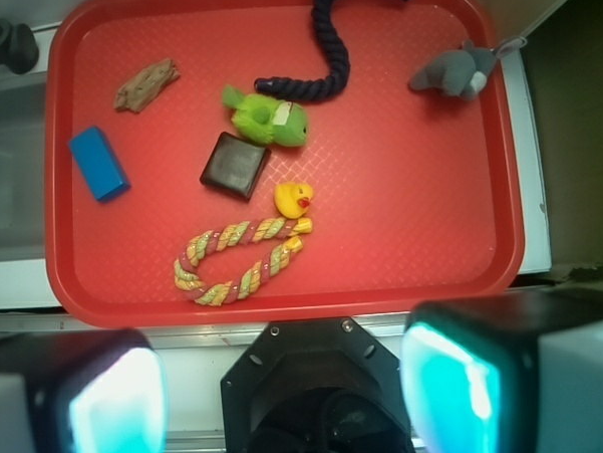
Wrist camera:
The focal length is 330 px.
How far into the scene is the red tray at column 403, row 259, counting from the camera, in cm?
29.4
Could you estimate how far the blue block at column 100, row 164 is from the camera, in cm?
27.3
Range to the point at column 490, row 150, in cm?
30.6
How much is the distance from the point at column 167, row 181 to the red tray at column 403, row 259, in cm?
22.0
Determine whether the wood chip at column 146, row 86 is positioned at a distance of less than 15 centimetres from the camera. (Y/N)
N
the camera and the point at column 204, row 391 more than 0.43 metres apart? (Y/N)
N
